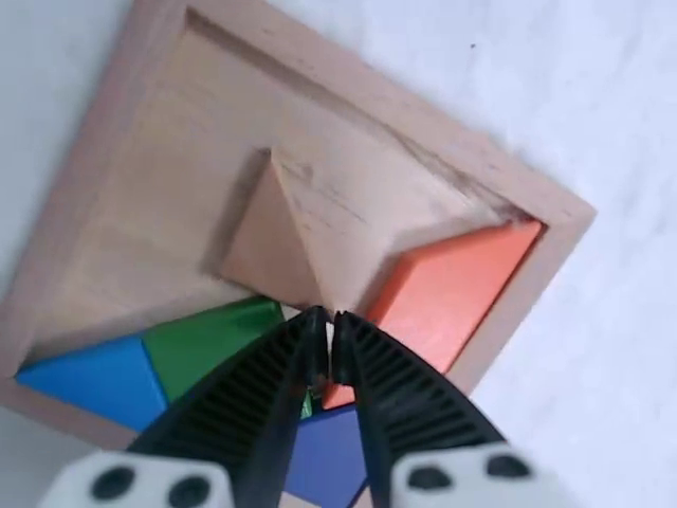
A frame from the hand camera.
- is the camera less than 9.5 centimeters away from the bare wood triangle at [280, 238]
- nope
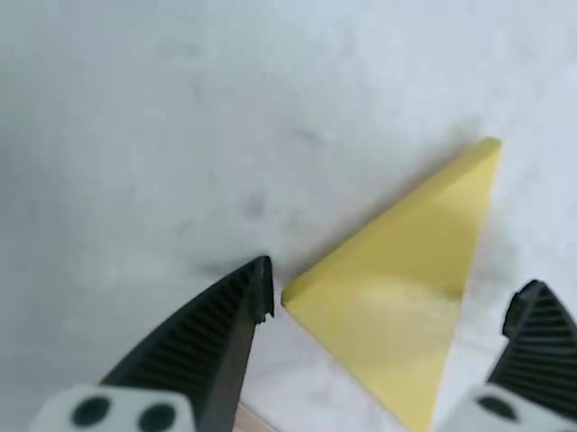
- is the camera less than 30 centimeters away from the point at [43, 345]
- yep
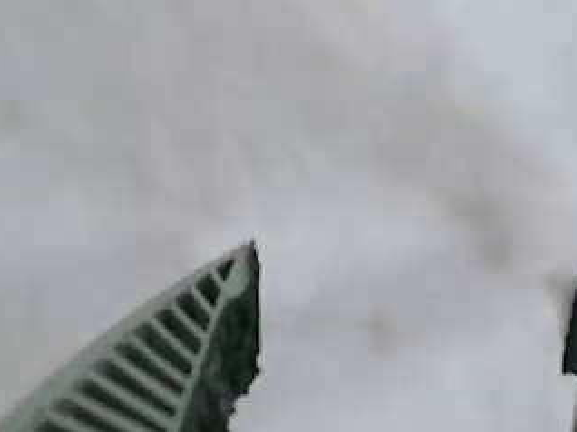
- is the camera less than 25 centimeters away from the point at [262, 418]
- yep
